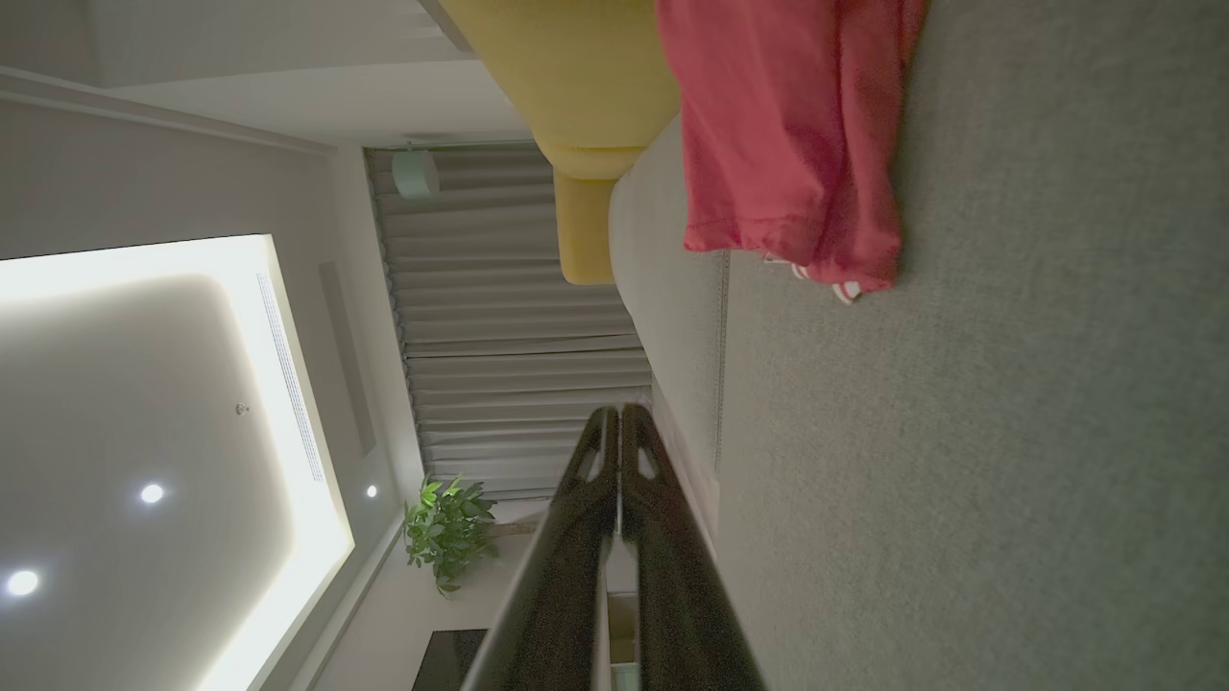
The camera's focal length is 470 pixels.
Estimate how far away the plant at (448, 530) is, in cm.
327.2
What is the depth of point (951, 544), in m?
0.15
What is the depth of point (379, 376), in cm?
367.5
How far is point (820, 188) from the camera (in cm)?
17.1
